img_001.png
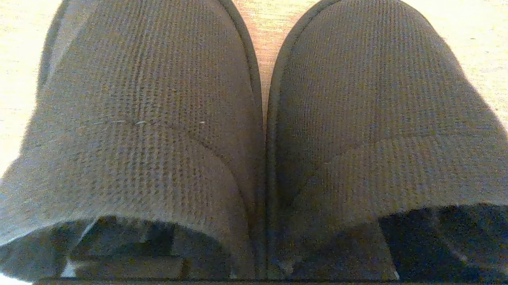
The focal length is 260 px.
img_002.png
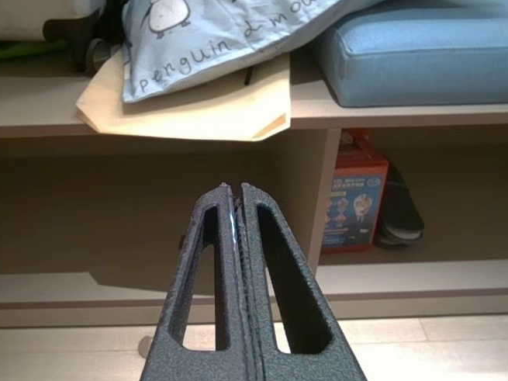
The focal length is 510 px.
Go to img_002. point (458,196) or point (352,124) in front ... point (352,124)
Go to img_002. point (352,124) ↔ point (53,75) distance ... 46.8 centimetres
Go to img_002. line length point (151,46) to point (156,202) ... 45.7 centimetres
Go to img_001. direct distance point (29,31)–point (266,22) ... 12.5 centimetres
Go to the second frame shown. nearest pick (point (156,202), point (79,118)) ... point (79,118)
